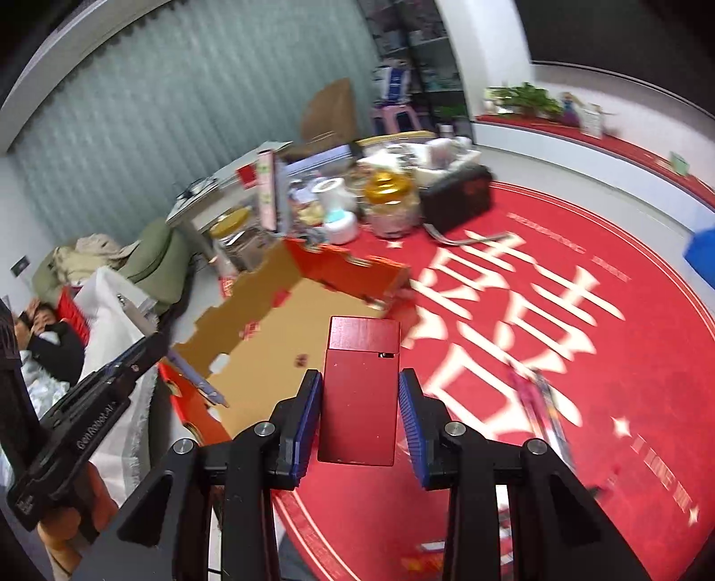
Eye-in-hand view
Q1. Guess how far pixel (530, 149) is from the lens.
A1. 1.31 metres.

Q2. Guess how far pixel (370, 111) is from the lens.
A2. 2.12 metres.

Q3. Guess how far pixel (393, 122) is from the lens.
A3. 1.93 metres.

